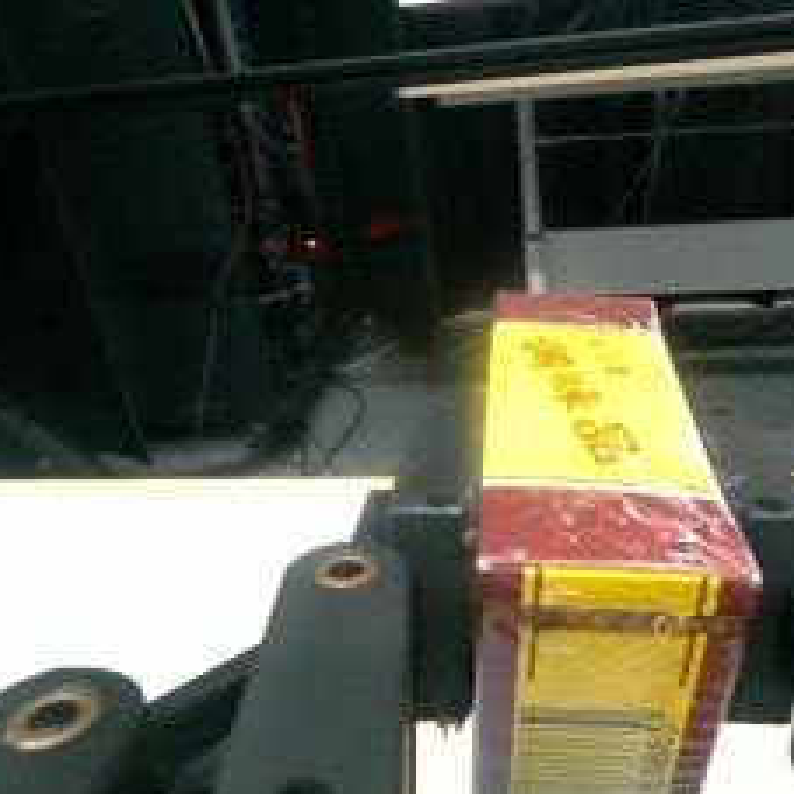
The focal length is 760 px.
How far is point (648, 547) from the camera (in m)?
0.064
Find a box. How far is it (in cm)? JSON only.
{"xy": [617, 571], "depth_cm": 6.1}
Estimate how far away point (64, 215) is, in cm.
134.5
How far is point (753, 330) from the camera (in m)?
2.111
